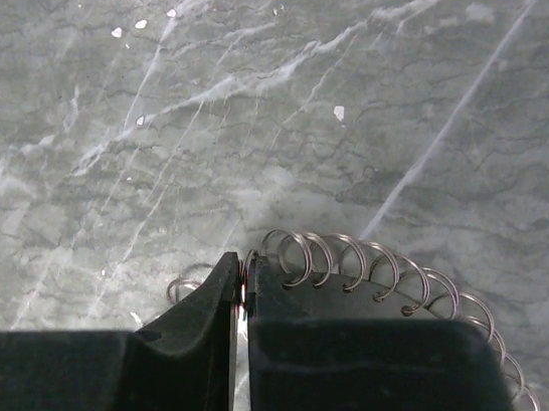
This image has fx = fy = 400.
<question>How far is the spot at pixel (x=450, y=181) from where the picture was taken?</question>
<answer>0.142 meters</answer>
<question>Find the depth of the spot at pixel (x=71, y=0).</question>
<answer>0.157 meters</answer>
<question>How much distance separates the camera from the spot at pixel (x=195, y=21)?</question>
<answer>0.149 meters</answer>
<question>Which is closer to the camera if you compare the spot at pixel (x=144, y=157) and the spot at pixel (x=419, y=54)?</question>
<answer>the spot at pixel (x=419, y=54)</answer>
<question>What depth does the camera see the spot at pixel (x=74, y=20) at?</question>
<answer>0.158 meters</answer>
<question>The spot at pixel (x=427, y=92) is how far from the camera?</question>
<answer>0.139 meters</answer>
